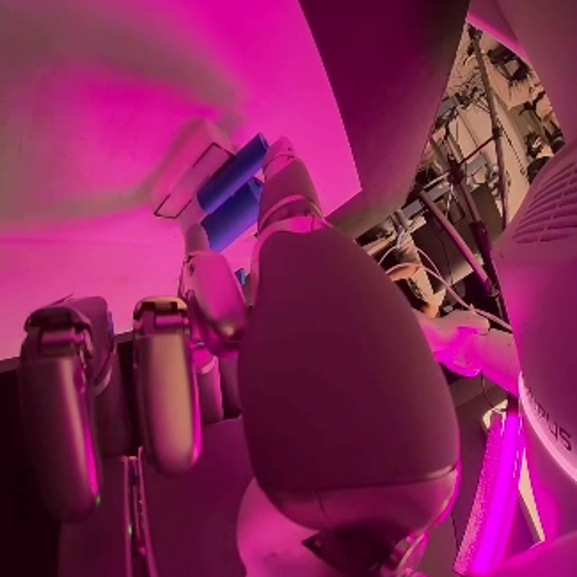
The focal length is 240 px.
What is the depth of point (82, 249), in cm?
14.2
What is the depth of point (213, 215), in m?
0.163
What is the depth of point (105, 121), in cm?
8.4
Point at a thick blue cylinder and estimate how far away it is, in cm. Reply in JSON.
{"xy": [247, 162], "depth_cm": 12.7}
